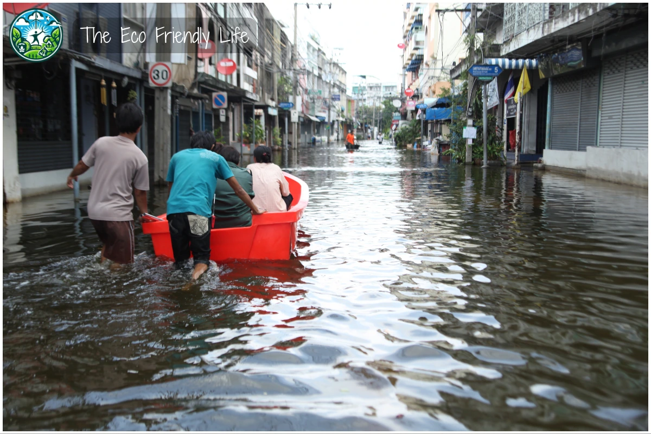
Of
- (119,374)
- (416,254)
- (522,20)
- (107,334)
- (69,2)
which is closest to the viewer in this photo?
(119,374)

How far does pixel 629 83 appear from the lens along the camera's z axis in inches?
601

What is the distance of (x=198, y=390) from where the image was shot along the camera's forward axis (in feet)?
9.72

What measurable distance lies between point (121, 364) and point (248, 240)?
8.80 feet

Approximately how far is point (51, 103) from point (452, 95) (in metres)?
17.4

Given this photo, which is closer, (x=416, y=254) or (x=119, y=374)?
(x=119, y=374)

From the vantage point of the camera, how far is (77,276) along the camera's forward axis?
528cm

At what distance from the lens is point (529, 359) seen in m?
3.31

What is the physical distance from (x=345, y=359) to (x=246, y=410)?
2.53ft

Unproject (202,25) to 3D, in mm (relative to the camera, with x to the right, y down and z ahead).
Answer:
(-4012, -6244, 19609)

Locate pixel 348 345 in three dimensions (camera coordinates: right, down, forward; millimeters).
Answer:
(134, 767, 3576)

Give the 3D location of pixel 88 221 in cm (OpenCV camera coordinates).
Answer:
(-342, 7, 866)

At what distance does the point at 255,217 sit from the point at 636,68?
42.3 feet

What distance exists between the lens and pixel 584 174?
16.3m

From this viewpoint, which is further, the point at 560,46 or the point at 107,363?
the point at 560,46

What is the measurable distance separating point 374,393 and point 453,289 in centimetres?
206

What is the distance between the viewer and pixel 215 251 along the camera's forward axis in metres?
5.86

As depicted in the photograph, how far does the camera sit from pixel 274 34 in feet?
139

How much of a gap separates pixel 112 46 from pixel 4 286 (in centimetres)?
1103

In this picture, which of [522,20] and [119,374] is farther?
[522,20]

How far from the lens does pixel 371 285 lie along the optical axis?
503 centimetres

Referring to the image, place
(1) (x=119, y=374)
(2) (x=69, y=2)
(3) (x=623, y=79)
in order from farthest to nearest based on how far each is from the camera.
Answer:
(3) (x=623, y=79) → (2) (x=69, y=2) → (1) (x=119, y=374)

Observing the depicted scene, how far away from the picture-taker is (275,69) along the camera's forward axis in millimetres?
38625
